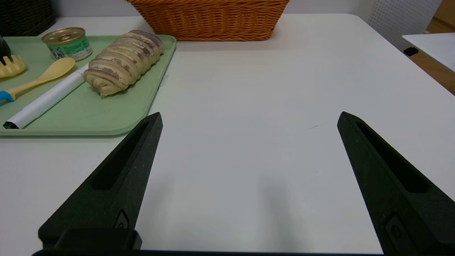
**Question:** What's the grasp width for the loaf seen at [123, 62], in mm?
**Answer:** 66 mm

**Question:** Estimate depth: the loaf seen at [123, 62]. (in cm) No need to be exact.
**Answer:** 31 cm

